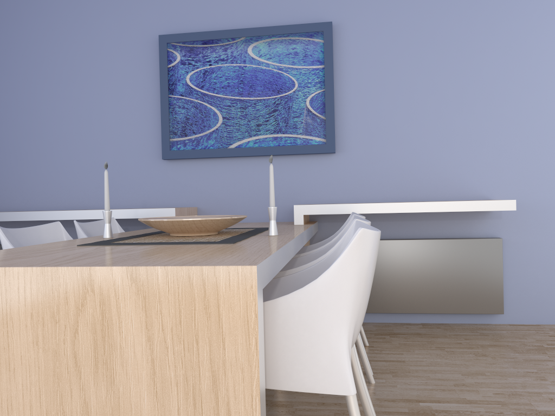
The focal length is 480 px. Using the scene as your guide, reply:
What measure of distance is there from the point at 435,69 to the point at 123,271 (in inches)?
110

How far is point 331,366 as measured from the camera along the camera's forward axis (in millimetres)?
1232

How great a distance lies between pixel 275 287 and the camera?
66.8 inches

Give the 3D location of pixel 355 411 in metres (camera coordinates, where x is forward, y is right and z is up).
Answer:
(1.22, 0.20, -0.52)

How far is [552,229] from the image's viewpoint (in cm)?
319

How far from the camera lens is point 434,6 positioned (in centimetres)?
328

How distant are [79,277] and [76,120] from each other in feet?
9.31

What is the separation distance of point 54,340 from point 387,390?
1518 mm

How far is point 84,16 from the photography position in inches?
143

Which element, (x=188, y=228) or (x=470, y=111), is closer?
(x=188, y=228)

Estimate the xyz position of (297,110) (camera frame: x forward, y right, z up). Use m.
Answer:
(3.35, 0.14, 0.68)

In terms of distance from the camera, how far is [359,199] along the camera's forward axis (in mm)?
3369

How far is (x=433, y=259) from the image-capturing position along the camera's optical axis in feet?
10.6

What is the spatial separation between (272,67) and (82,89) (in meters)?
1.47

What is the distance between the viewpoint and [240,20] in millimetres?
3468

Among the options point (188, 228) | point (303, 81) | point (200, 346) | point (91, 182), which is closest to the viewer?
point (200, 346)

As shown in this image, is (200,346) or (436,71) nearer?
(200,346)

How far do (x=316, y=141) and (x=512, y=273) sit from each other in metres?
1.59

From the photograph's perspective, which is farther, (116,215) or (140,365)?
(116,215)

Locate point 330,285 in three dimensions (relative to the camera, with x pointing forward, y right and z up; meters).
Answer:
(1.23, 0.14, -0.20)

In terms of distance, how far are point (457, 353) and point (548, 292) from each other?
1.01 metres

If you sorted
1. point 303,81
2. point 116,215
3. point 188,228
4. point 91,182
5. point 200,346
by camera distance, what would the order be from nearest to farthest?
point 200,346 < point 188,228 < point 116,215 < point 303,81 < point 91,182

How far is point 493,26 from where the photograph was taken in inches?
127
